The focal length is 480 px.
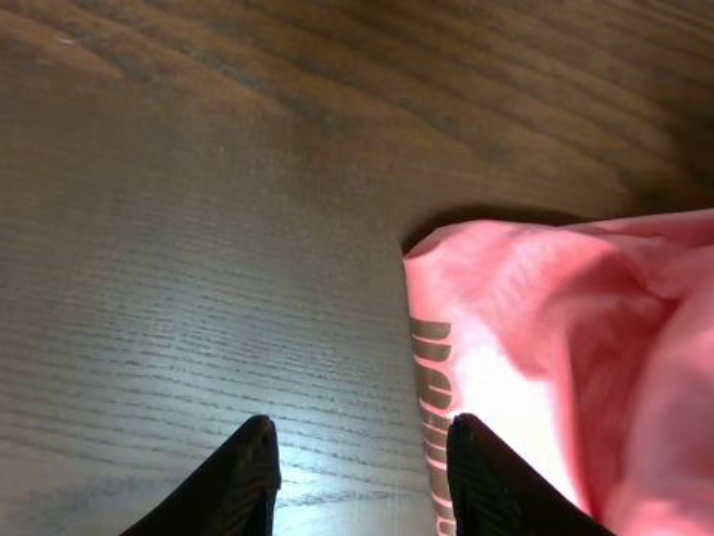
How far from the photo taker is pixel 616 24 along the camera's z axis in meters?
0.232

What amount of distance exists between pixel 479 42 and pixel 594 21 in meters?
0.059

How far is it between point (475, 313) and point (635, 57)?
150 mm

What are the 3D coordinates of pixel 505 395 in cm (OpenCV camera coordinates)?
(7.5, 6.4, 24.3)

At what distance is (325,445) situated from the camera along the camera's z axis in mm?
249

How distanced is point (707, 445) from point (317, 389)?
179 millimetres

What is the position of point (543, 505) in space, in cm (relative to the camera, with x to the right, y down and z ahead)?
(2.3, 3.0, 6.0)

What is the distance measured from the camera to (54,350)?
0.726 feet

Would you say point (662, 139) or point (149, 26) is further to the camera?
point (662, 139)

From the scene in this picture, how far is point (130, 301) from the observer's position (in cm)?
22.2

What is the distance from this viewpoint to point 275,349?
23.6 centimetres

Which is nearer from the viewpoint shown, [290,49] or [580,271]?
[290,49]

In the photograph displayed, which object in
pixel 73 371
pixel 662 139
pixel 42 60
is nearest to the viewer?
pixel 42 60

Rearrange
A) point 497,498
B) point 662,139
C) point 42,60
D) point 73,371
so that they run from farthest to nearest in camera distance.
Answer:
point 662,139
point 73,371
point 42,60
point 497,498

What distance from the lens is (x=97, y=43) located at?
202 mm

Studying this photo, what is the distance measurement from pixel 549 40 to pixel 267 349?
7.92 inches

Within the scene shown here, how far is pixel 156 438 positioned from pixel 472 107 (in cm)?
22.0

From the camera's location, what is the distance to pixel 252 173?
22.0 centimetres

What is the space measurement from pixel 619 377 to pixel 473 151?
0.133m

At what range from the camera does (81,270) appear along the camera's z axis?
0.217 m

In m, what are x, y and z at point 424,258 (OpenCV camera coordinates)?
(0.032, -0.005, 0.230)

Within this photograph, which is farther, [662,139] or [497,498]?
[662,139]

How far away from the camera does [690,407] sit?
0.213 metres
